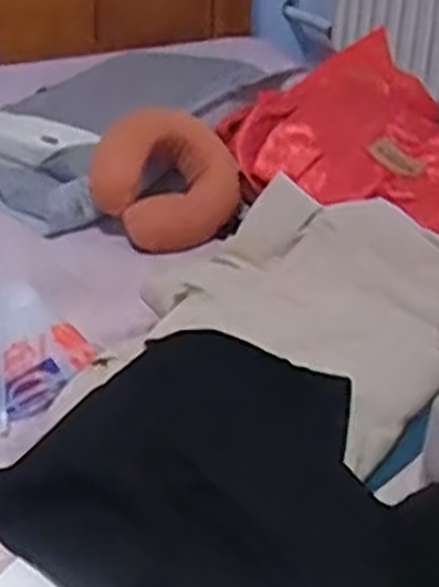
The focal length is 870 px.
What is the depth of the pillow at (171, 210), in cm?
139.3
